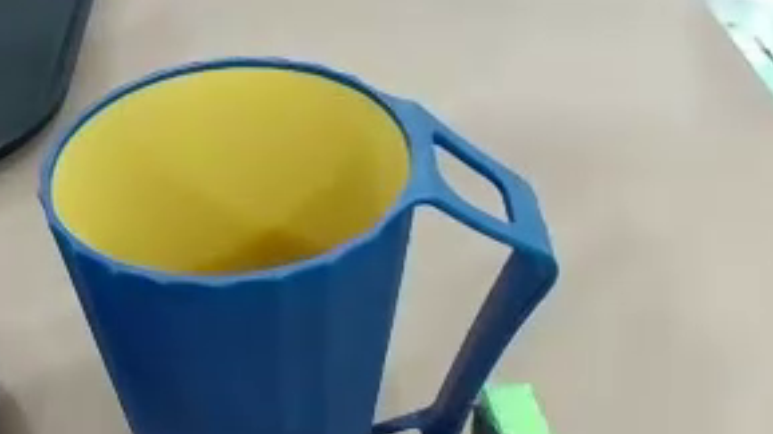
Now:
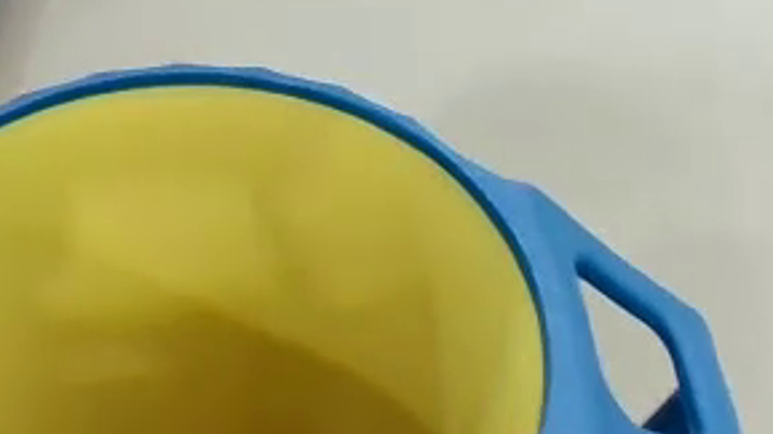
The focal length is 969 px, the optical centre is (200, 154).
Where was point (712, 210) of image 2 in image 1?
[609, 205]
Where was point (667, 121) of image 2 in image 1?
[577, 150]
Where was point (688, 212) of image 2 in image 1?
[591, 207]
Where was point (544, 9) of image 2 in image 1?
[486, 79]
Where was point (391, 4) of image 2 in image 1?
[372, 78]
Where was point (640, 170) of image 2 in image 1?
[556, 181]
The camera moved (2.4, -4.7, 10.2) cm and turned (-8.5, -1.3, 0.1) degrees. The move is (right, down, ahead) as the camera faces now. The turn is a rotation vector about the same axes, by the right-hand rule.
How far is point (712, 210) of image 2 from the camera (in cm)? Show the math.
In image 1: (609, 205)
Lens distortion: too large to triangulate
Estimated depth ~ 24.2 cm
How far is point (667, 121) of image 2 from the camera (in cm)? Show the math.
In image 1: (577, 150)
Lens distortion: too large to triangulate
Estimated depth ~ 26.7 cm
